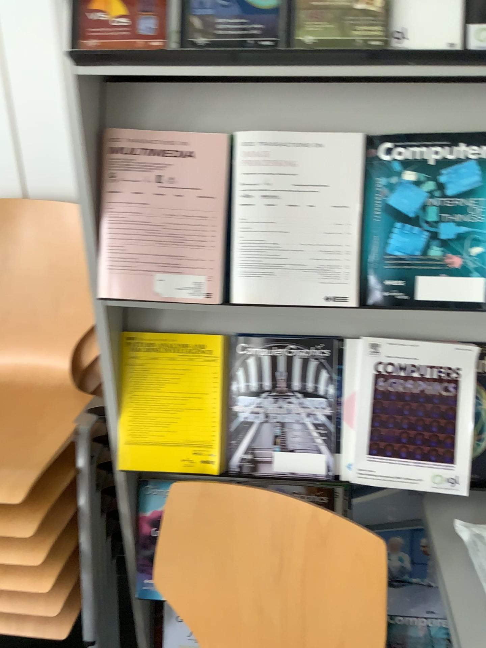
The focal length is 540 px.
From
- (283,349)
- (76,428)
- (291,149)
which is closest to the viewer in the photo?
(291,149)

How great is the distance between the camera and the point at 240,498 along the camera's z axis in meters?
0.99

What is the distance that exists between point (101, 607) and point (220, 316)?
2.94ft

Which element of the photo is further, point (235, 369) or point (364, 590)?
point (235, 369)

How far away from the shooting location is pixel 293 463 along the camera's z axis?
3.44 ft

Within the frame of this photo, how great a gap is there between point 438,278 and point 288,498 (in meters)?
0.46

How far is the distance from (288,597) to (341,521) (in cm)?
19

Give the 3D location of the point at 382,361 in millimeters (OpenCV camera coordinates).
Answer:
(264, 85, 1013)

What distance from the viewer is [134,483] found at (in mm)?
1174

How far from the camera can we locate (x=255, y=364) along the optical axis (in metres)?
1.04

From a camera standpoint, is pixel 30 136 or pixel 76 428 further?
pixel 30 136

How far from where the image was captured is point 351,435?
3.36 feet

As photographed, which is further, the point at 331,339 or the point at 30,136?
the point at 30,136

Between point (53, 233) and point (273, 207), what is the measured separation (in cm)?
63

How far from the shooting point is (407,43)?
2.37 ft

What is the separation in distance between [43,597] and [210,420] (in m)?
0.52

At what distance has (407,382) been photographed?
1015 mm

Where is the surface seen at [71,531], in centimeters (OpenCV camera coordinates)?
(-35, 44, 111)

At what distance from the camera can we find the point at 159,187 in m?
0.88

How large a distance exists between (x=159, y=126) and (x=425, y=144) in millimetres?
437

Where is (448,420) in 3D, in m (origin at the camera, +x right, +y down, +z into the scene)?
(0.39, 0.19, 1.01)

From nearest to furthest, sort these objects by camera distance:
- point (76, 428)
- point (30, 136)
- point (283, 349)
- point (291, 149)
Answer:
point (291, 149), point (283, 349), point (76, 428), point (30, 136)

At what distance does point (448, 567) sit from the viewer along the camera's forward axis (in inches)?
36.5
